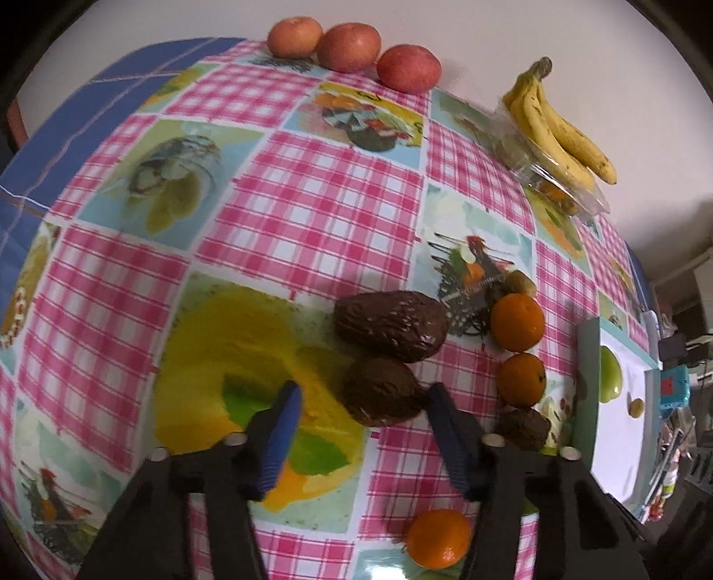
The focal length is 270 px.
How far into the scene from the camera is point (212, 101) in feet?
0.542

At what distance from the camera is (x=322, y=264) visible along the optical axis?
0.152 metres

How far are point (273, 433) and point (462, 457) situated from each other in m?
0.061

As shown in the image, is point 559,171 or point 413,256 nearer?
point 413,256

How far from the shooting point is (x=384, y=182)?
184 millimetres

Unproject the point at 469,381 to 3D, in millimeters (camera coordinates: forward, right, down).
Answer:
(159, 68, 42)

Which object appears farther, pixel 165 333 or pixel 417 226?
pixel 417 226

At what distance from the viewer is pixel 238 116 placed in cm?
16.7

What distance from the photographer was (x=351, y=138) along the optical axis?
189mm

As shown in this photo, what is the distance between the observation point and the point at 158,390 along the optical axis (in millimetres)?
106

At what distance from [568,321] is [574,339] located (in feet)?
0.066

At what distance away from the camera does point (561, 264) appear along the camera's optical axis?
8.83 inches

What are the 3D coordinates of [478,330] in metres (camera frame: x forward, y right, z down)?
(0.172, 0.079, 0.012)

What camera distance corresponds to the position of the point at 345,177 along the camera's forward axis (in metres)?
0.176

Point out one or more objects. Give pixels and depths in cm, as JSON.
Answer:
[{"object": "dark brown fruit", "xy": [383, 391], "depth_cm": 11.2}, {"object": "orange", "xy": [439, 539], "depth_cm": 9.6}]

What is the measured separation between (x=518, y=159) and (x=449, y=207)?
149mm

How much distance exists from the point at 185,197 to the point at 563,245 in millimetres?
354

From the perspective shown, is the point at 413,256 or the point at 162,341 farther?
the point at 413,256
